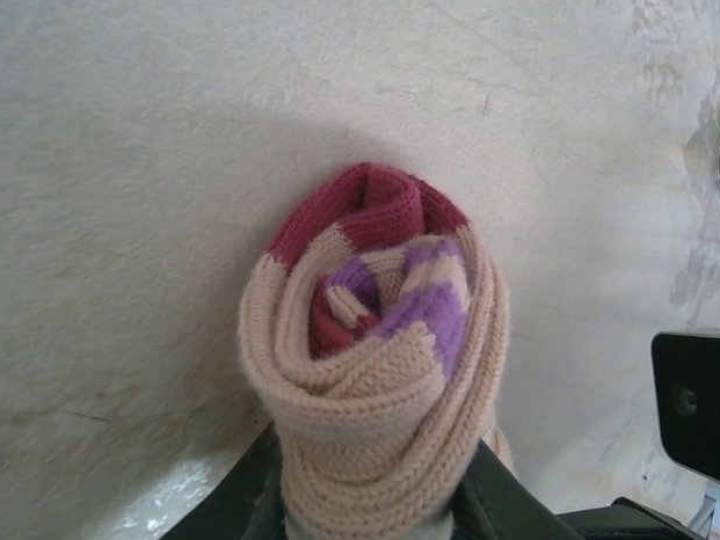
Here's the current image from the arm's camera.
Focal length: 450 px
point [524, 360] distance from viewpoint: 175 mm
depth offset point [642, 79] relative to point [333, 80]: 101 mm
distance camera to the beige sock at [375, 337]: 70 mm
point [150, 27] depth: 75 mm
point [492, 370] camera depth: 73 mm
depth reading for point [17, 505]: 75 mm
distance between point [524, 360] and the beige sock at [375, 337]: 124 mm
